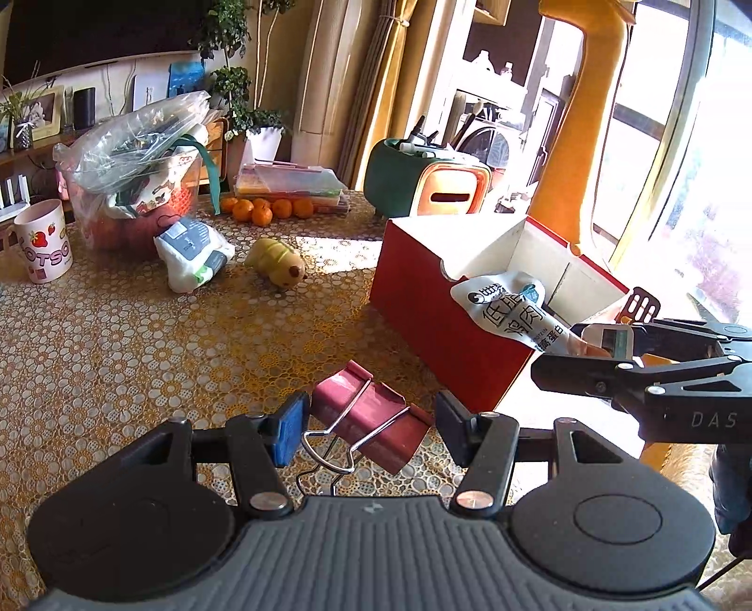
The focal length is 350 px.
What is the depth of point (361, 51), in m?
1.375
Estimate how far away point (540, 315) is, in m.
0.170
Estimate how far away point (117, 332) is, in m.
0.302
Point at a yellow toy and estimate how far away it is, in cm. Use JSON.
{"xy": [278, 261], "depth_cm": 39.3}
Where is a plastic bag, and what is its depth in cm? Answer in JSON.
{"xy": [117, 149], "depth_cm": 32.3}
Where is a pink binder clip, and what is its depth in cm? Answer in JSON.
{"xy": [367, 416], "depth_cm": 13.9}
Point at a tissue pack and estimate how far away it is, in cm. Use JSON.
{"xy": [193, 252], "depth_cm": 35.8}
